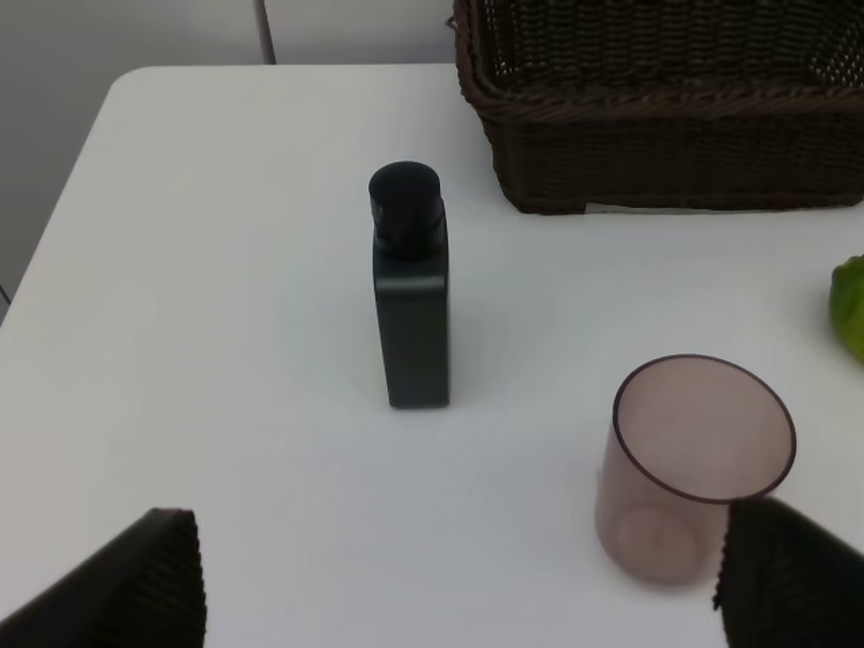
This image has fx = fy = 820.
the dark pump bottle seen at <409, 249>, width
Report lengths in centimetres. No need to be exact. Something like 3 centimetres.
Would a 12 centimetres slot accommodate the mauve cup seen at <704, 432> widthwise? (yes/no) Yes.
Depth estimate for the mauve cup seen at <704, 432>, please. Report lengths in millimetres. Roughly 350 millimetres from the viewpoint.
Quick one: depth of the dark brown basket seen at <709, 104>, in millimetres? Roughly 442 millimetres from the viewpoint.
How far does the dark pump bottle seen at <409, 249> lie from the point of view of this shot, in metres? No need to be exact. About 0.35 metres from the camera.
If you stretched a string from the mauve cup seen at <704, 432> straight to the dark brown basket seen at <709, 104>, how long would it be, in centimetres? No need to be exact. I get 19 centimetres.
